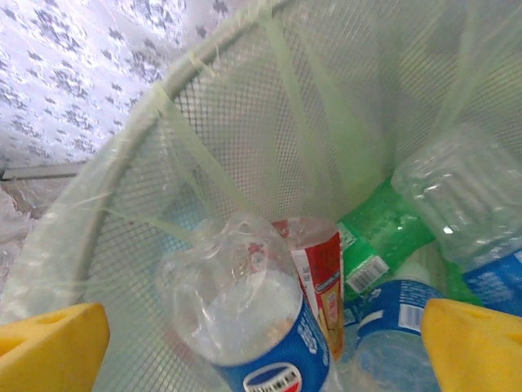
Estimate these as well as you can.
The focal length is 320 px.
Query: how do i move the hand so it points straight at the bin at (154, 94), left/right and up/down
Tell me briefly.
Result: Move 4.6 cm left and 5.4 cm up.
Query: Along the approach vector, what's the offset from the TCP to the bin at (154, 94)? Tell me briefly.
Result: That'd be 7.1 cm.
